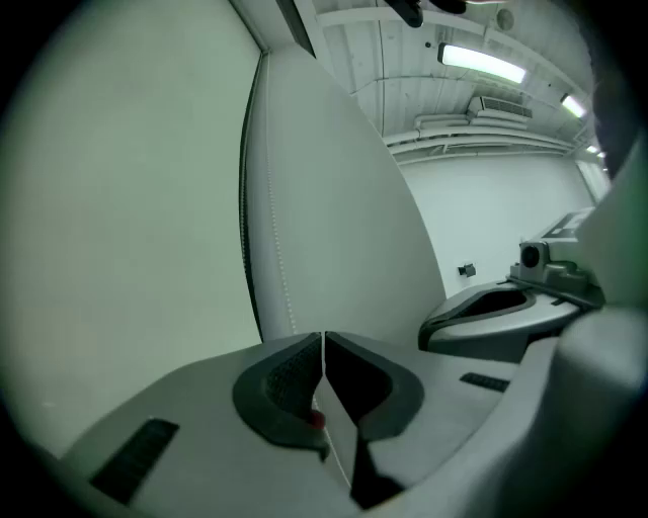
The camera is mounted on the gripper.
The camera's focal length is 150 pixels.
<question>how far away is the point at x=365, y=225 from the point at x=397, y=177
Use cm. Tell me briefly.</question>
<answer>Roughly 8 centimeters in a straight line.</answer>
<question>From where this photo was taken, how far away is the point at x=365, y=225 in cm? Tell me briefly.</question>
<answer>About 17 centimeters.</answer>
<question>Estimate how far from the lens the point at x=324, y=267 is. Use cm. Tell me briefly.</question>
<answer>I'd say 18 centimeters.</answer>
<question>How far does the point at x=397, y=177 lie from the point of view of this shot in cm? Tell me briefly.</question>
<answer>17 centimeters from the camera.</answer>
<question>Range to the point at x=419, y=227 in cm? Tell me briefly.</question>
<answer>The point at x=419, y=227 sits about 16 centimeters away.</answer>
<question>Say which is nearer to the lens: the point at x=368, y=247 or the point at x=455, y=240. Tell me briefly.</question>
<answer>The closer one is the point at x=368, y=247.</answer>
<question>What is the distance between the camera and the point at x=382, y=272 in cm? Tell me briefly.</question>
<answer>The point at x=382, y=272 sits about 16 centimeters away.</answer>
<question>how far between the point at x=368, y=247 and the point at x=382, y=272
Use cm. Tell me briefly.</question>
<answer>I get 3 centimeters.</answer>
